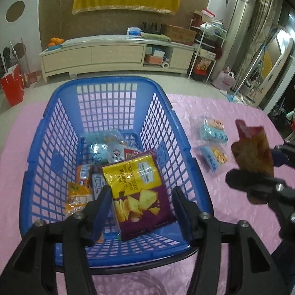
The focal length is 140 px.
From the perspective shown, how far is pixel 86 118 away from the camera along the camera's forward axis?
0.811 feet

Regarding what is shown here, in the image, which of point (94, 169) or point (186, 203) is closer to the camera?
point (186, 203)

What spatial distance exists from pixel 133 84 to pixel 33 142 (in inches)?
6.93

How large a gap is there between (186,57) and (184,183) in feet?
5.284

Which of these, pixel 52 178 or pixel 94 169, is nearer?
pixel 52 178

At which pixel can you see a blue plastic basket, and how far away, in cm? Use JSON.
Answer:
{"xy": [114, 81], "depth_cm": 20.6}

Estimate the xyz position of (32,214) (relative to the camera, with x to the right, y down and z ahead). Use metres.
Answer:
(-0.101, 0.058, 0.080)

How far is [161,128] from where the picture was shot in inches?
7.74

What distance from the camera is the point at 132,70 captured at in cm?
134.4

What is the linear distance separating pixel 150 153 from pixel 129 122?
0.177 metres

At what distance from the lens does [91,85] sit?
20.1 centimetres

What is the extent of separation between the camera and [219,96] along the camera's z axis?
1.391m

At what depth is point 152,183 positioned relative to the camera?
0.106m

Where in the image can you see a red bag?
(13, 88)

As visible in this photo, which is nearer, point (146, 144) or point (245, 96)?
point (146, 144)

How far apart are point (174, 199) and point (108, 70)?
4.791 ft

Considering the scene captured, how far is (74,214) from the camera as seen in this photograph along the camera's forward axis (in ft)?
0.223

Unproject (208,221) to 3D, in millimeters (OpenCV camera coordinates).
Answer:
(36, 42, 67)

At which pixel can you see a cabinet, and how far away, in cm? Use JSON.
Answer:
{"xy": [116, 56], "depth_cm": 113.2}

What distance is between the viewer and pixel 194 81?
1.479 metres
